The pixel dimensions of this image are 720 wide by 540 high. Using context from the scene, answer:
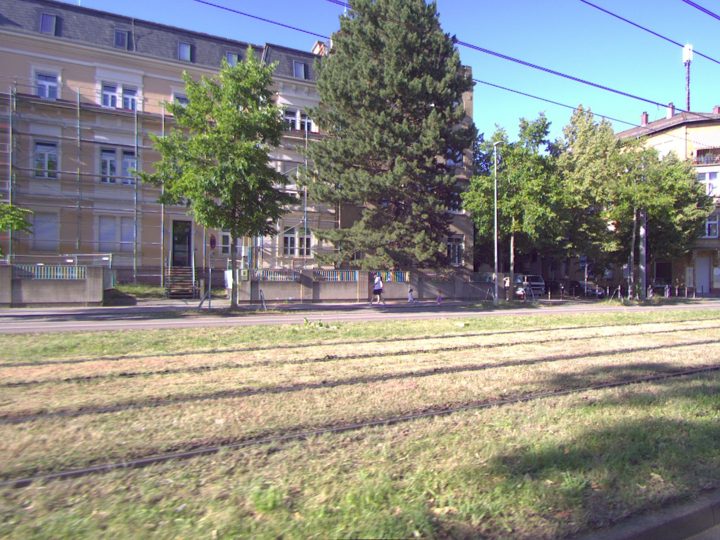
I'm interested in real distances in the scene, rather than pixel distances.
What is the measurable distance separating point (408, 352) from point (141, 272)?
27.4m

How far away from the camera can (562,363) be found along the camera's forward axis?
6478mm

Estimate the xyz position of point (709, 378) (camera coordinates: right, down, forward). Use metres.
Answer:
(4.33, 1.30, 5.32)

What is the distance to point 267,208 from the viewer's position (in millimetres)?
18096

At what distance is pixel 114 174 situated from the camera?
95.8ft

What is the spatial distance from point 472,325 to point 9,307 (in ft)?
62.5

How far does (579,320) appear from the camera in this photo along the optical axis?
12.7m

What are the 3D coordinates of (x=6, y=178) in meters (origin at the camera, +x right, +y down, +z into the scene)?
(-21.13, -5.27, 27.46)

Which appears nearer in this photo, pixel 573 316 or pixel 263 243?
pixel 573 316

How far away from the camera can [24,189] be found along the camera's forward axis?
90.2 ft

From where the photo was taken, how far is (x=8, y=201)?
22.9 m

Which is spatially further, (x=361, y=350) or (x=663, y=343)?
(x=663, y=343)

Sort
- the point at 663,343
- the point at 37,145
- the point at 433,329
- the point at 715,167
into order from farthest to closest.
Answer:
1. the point at 715,167
2. the point at 37,145
3. the point at 433,329
4. the point at 663,343

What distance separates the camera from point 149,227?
3030cm

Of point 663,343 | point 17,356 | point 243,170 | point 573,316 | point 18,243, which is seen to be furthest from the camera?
point 18,243

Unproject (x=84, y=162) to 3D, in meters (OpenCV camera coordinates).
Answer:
(-17.47, -6.58, 28.95)

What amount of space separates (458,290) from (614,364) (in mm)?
22907

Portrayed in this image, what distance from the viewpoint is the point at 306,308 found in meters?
20.4

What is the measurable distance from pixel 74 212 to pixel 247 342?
1030 inches

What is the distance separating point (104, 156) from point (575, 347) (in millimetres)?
30899

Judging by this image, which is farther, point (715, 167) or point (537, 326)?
point (715, 167)

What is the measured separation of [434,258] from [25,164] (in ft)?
83.1

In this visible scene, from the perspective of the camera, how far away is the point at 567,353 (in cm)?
717
